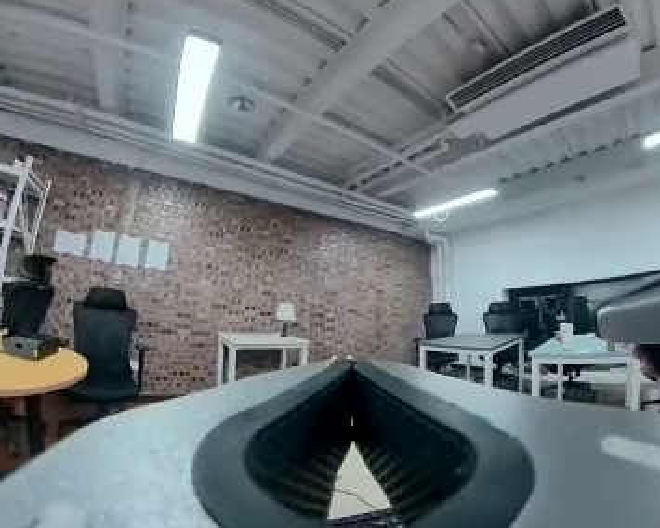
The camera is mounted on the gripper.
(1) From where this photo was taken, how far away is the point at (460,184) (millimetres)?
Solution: 3874 mm
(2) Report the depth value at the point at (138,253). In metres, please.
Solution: 2.527 m
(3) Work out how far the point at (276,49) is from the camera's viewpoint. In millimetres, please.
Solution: 1731 mm
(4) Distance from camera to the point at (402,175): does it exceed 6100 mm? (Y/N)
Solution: N
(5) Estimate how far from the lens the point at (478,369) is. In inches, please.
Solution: 155.7 in
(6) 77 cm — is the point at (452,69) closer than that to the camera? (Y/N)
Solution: N
